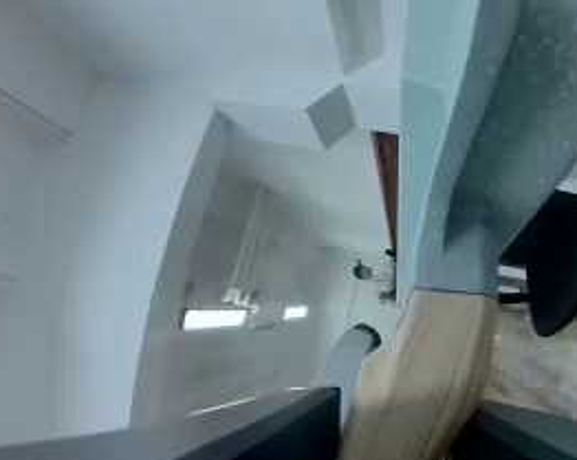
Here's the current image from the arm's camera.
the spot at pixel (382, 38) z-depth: 137 cm
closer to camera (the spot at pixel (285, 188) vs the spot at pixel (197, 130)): the spot at pixel (197, 130)
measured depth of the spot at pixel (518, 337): 228 cm
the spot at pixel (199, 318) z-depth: 354 cm
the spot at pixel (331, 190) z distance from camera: 345 cm
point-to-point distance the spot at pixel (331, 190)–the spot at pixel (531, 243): 230 cm
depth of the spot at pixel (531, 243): 132 cm
